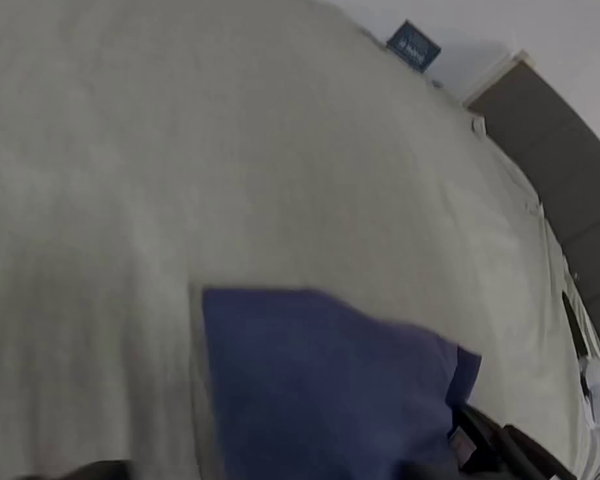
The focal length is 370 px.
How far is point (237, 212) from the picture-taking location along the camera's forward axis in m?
0.23

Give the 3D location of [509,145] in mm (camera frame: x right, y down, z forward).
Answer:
(643, -311, 1023)

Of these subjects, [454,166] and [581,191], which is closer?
[454,166]

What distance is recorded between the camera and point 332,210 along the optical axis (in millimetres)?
292

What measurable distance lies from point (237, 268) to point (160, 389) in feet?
0.27

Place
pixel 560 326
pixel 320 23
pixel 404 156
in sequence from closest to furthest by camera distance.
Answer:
pixel 404 156 < pixel 560 326 < pixel 320 23

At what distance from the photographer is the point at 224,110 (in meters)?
0.28

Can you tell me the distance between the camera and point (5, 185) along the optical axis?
0.455 ft

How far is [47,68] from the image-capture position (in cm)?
19.4

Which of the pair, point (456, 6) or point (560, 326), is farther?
point (456, 6)

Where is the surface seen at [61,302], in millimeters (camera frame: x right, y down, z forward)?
(-98, 23, 130)

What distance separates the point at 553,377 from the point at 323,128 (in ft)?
1.56

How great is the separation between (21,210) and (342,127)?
32.8 cm

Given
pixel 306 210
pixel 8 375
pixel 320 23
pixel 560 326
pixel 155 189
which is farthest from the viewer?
pixel 320 23

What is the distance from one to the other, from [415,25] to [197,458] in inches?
51.03

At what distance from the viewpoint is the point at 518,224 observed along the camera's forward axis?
2.259ft

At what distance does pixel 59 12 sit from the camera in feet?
0.77

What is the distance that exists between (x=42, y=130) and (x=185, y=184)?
3.56 inches

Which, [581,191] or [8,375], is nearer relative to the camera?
[8,375]

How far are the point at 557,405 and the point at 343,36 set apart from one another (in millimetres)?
782

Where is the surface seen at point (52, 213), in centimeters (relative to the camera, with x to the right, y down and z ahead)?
(-11.5, -1.6, 14.8)

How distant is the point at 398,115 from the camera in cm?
56.1

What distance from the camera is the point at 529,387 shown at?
375mm
